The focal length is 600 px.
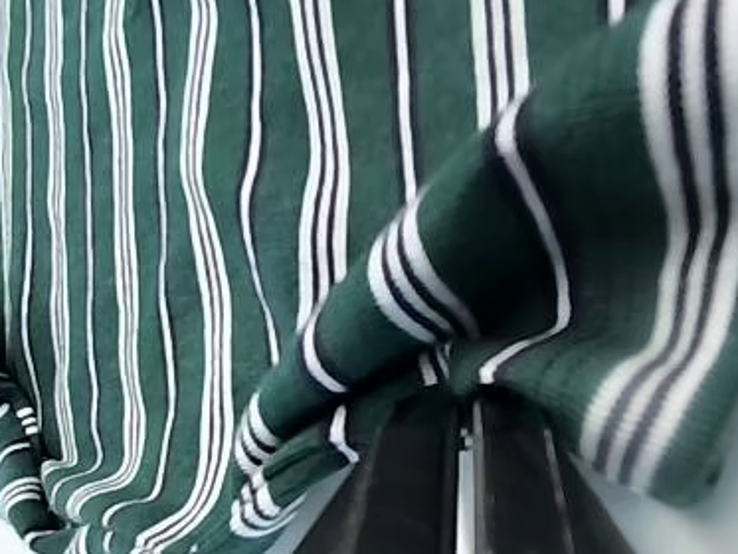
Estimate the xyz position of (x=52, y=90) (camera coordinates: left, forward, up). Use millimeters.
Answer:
(91, 196, 54)

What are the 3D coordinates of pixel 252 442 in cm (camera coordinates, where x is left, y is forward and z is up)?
(2.2, 11.7, -3.2)

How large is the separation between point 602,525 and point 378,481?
2.5 centimetres

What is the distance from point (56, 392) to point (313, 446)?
0.142 metres

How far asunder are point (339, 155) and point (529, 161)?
50mm

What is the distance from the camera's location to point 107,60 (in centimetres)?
17.5

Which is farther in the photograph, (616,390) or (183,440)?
(183,440)

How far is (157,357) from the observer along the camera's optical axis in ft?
0.520

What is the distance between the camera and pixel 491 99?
0.096 metres

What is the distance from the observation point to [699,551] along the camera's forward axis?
7.9 cm

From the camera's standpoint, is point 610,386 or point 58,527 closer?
point 610,386

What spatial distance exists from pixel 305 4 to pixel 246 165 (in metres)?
0.034

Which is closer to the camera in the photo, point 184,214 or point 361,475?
point 361,475

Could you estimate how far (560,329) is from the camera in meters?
0.084

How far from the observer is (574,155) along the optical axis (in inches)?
2.98

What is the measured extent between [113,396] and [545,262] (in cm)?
13.3

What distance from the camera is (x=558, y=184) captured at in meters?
0.078

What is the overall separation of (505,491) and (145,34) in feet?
0.481

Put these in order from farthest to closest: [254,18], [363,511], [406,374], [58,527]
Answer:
[58,527] > [254,18] > [406,374] > [363,511]

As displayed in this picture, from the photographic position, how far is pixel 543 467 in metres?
0.064

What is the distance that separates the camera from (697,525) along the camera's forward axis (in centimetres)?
7.8

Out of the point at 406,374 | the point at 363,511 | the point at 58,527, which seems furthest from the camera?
the point at 58,527

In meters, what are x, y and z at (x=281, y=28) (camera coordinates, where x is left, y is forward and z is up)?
(0.017, 0.130, 0.050)
